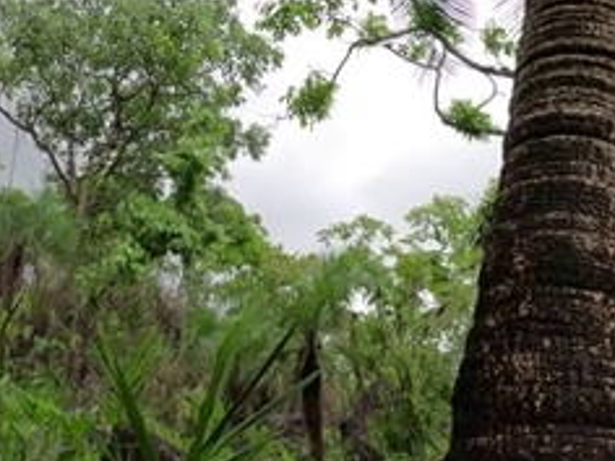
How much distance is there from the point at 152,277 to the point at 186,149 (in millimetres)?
11982

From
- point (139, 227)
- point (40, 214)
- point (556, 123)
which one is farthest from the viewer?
point (139, 227)

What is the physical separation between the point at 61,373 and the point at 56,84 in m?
19.7

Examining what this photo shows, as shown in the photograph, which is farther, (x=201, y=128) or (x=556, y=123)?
(x=201, y=128)

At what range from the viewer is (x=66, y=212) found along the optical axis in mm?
15350

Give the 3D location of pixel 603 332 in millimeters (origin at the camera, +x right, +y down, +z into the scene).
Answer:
(548, 190, 2016)

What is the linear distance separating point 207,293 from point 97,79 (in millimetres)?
12721

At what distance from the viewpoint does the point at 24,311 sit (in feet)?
24.2

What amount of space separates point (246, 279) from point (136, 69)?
9.27 metres

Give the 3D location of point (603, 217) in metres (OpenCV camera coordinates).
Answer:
(0.59, -0.03, 2.15)

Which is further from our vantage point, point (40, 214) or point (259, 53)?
point (259, 53)

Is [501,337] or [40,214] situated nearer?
[501,337]

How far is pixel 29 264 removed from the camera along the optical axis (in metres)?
9.70

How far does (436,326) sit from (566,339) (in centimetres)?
1080

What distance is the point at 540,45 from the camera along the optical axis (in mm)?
2451

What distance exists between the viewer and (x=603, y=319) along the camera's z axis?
203 centimetres

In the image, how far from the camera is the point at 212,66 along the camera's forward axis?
2600cm

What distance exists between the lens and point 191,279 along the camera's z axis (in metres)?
15.3

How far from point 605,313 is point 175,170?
22661 millimetres

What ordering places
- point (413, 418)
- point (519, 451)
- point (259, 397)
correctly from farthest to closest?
point (413, 418), point (259, 397), point (519, 451)

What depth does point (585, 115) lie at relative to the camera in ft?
7.43

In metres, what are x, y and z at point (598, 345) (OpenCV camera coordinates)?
(0.53, 0.21, 1.99)

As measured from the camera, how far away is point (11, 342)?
7301 millimetres
